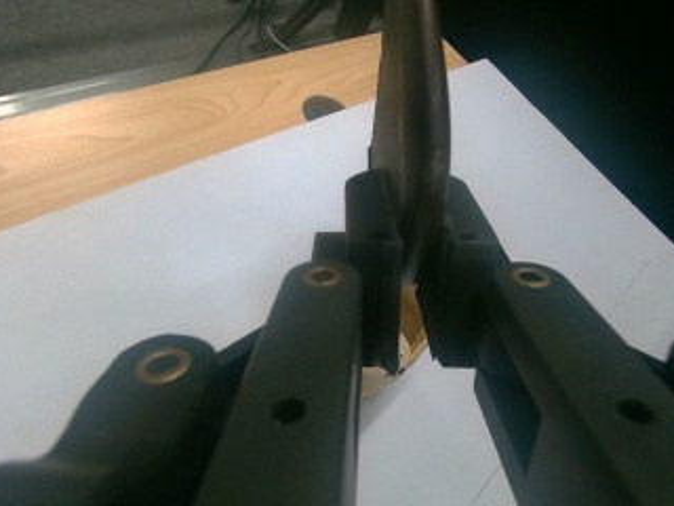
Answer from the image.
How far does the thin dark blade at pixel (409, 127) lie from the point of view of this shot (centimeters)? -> Somewhere near 8.6 centimeters.
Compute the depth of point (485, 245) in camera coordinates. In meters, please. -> Maybe 0.084 meters.
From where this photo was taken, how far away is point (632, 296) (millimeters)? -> Roughly 423 millimeters.
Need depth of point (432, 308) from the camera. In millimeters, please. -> I'd say 93 millimeters.
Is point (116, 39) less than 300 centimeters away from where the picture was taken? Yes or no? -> Yes
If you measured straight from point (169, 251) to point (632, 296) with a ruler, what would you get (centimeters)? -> Just about 41.6 centimeters.
